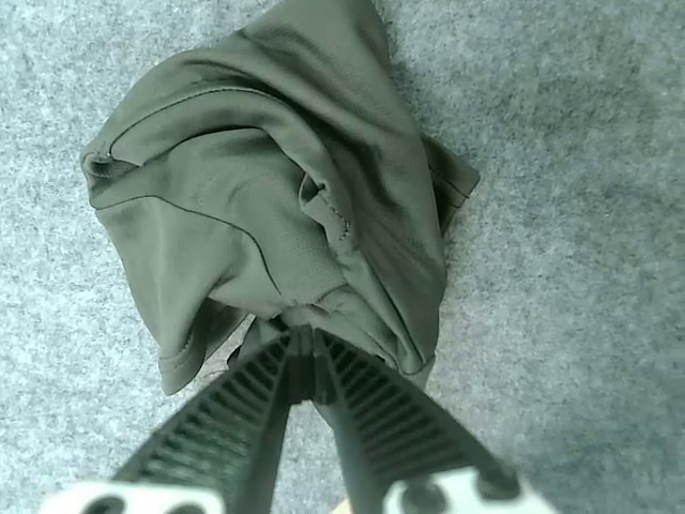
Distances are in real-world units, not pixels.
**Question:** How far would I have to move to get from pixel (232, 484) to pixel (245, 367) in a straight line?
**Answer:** 3.4cm

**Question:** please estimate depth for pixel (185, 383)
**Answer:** 21.6cm

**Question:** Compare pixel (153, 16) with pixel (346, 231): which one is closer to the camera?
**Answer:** Pixel (346, 231)

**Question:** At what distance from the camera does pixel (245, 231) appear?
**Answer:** 19.2cm

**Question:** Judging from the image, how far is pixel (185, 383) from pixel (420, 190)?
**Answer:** 13.3cm

